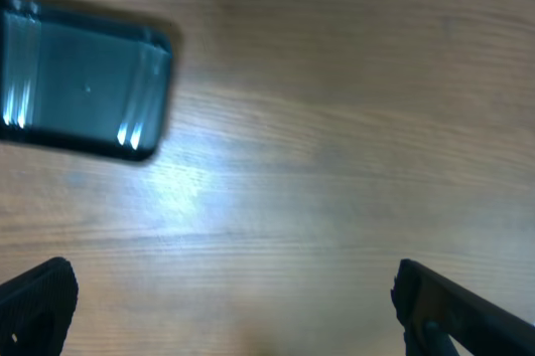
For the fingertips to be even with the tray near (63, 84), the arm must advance 27.0cm.
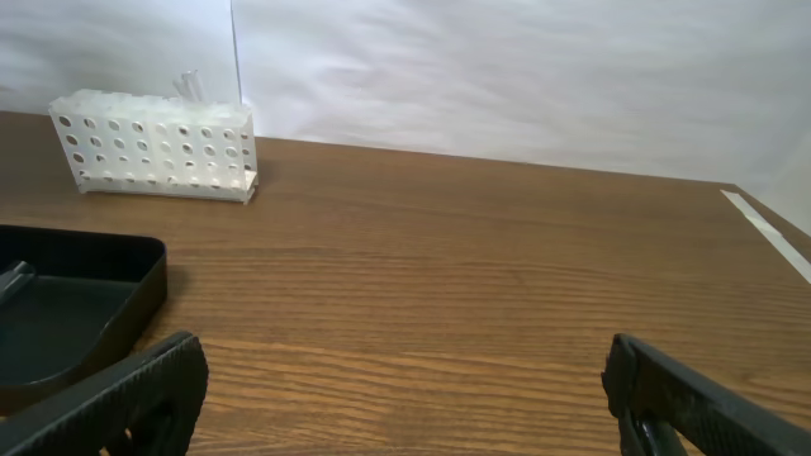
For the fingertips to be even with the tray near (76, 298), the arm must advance 17.8cm.
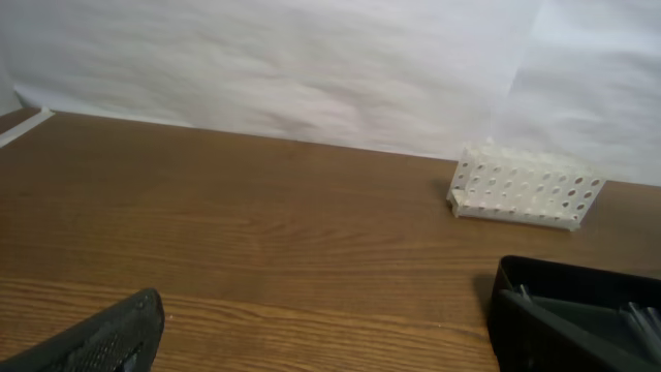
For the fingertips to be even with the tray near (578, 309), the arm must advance 19.5cm.
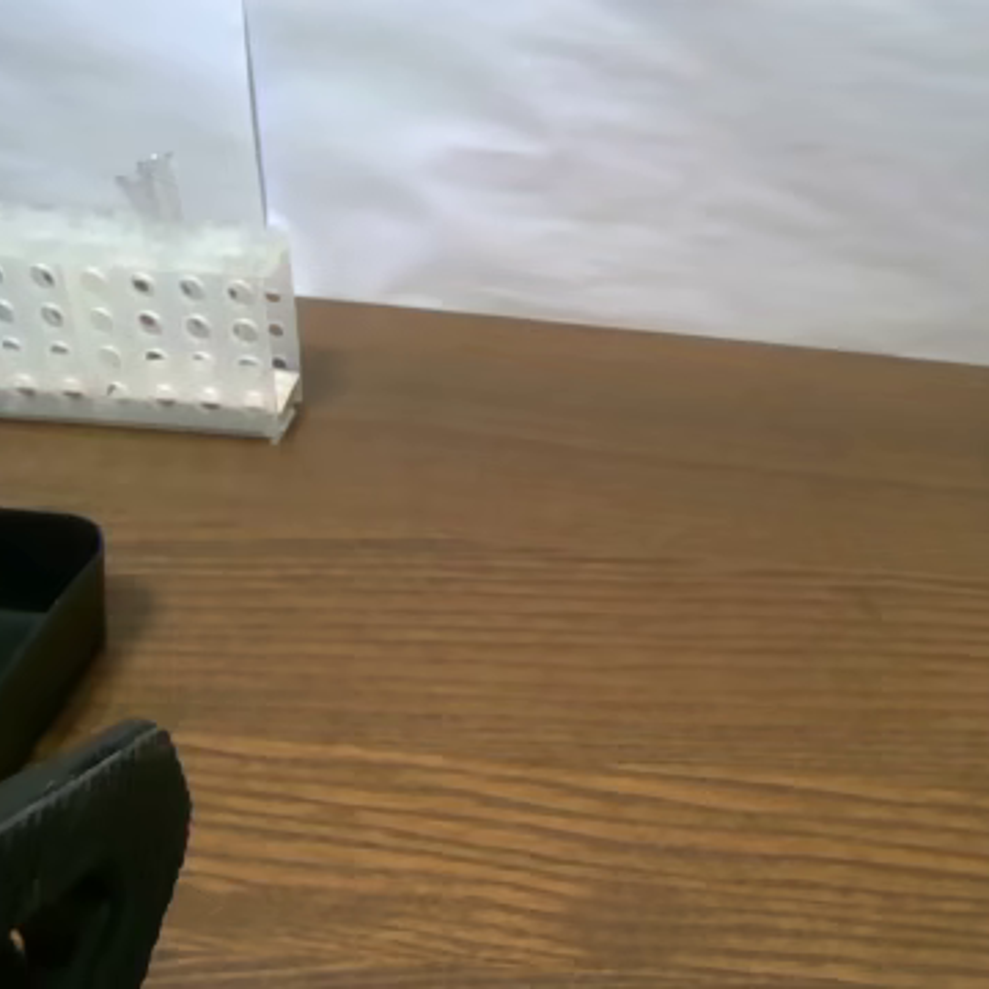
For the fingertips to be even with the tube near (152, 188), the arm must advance 36.2cm.
